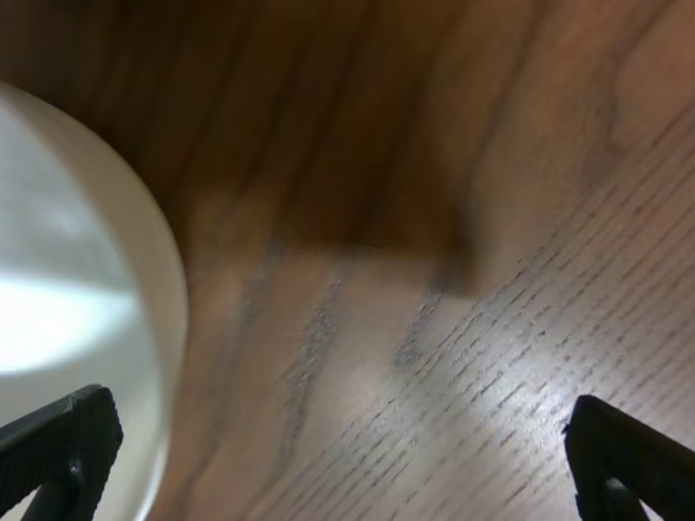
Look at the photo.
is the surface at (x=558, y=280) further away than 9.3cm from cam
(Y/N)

Y

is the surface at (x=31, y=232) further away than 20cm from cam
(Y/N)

N

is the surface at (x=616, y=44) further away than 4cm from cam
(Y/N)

Y

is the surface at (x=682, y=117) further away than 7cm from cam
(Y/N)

Y

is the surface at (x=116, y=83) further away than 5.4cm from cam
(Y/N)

Y

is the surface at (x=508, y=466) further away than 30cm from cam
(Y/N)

N

